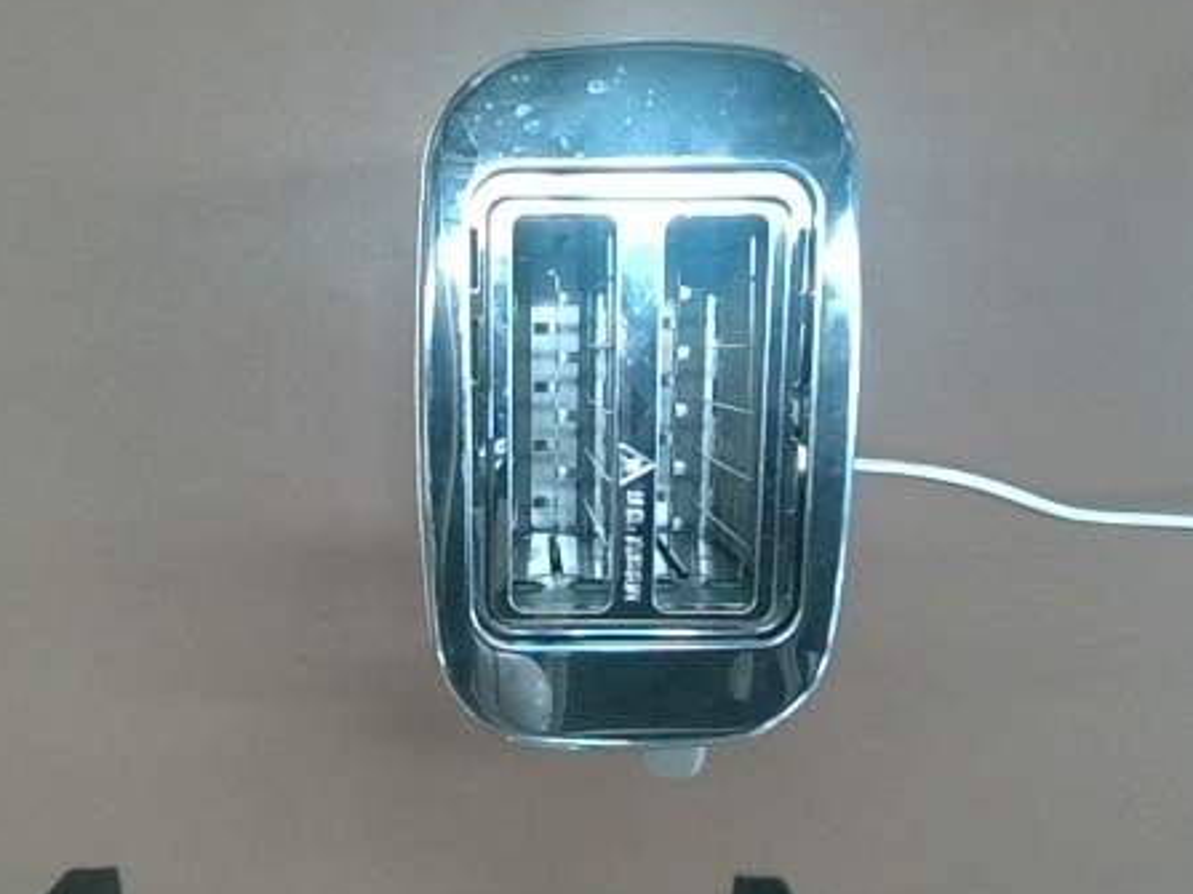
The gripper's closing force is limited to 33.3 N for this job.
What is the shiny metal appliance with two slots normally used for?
Toasting bread
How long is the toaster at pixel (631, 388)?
24.6cm.
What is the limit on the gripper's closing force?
The gripper's closing force is limited to 33.3 N.
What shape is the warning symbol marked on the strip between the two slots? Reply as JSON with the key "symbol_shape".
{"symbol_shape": "triangle"}
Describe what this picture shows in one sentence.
A shiny two-slot toaster with a white cord is seen from above on a plain brownish surface, with two dark gripper tips at the bottom edge.
